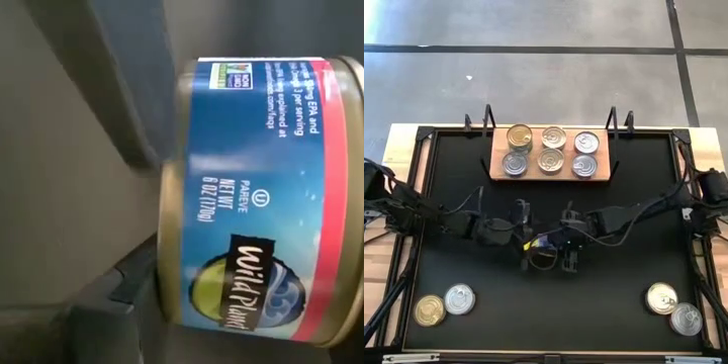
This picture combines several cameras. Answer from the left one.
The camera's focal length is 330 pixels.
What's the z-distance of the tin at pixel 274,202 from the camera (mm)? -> Looks like 61 millimetres.
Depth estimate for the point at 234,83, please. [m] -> Somewhere near 0.071 metres.
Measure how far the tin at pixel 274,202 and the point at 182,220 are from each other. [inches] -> Straight line: 0.7 inches.
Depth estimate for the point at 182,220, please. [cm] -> Maybe 6.6 centimetres.
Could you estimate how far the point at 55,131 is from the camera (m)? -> The depth is 0.171 metres.
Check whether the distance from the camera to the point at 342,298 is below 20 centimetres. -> yes
